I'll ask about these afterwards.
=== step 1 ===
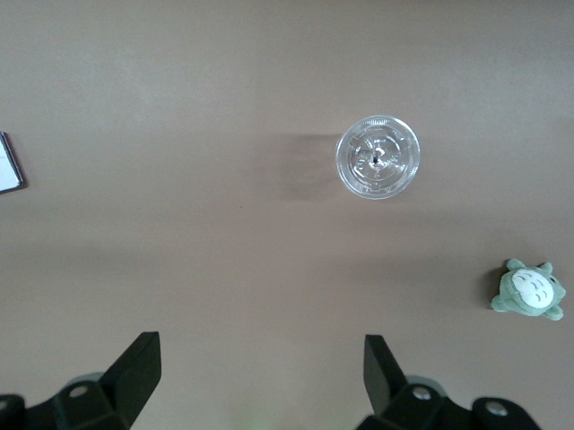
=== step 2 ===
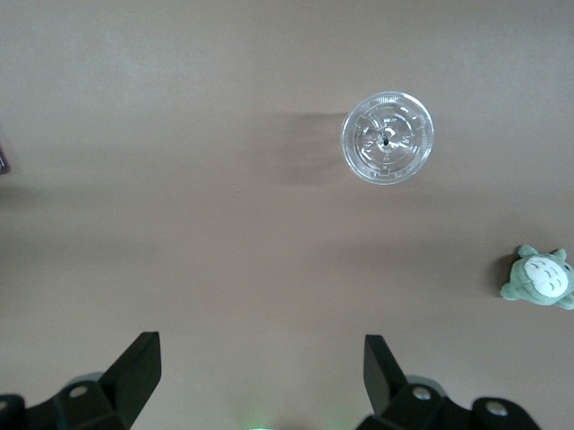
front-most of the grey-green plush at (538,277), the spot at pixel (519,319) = the grey-green plush at (538,277)
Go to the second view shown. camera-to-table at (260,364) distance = 62.3 cm
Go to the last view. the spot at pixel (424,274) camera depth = 57.8 cm
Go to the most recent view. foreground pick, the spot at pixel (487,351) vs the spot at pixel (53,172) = the spot at pixel (53,172)
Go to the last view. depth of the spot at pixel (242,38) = 47.1 cm
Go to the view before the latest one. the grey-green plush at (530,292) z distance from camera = 54.2 cm
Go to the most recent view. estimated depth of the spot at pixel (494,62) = 48.6 cm
